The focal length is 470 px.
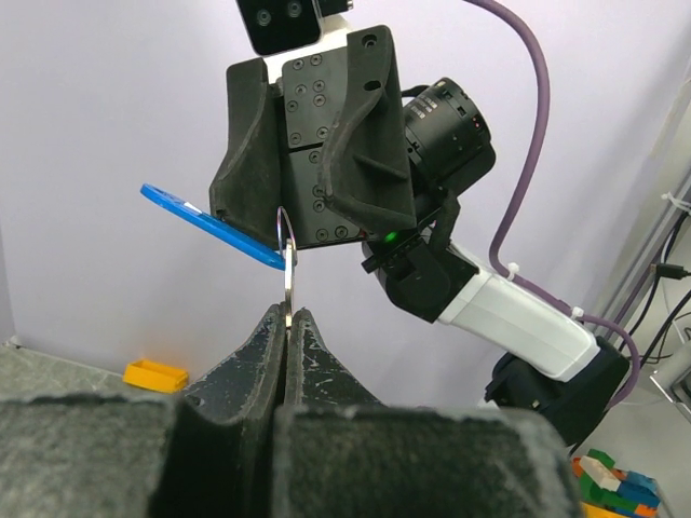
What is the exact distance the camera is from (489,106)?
67.1 centimetres

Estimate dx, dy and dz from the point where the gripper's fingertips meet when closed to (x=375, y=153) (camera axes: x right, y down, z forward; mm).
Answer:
(30, -66, 66)

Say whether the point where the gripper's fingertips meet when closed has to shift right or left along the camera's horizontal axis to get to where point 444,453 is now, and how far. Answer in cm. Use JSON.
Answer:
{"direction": "right", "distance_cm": 2.4}

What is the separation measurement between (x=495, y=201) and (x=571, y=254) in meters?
0.16

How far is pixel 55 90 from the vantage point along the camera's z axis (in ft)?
2.21

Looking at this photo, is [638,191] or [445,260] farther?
[638,191]

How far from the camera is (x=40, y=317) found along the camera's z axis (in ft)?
2.82

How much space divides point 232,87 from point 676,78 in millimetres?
667

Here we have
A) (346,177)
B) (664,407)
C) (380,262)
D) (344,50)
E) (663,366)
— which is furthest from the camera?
(664,407)

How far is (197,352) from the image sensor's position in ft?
2.84

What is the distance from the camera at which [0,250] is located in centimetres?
79.4

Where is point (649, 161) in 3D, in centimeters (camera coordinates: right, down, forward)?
(43.4, -14.0, 69.6)

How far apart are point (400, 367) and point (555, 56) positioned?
537 millimetres

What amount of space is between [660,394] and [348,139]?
605mm

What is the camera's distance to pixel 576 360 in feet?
1.46

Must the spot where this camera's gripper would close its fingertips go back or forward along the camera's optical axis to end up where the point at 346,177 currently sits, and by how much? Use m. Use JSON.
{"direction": "forward", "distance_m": 0.021}

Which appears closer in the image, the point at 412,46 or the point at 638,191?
the point at 412,46

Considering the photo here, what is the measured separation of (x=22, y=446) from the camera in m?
0.03

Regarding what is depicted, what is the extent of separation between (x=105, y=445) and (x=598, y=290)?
86.9cm

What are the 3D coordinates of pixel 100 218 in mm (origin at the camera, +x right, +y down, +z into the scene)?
(-414, -69, 759)

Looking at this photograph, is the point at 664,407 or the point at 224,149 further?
the point at 664,407

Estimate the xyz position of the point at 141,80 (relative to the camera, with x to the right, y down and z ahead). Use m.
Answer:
(-0.297, -0.261, 0.659)

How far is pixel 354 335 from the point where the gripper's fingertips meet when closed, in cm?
68.1

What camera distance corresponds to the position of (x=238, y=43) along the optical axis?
0.63 meters

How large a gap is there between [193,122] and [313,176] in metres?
0.52

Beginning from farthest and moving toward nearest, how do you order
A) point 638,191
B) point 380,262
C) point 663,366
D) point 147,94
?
point 638,191, point 147,94, point 663,366, point 380,262

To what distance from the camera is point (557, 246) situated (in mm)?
758
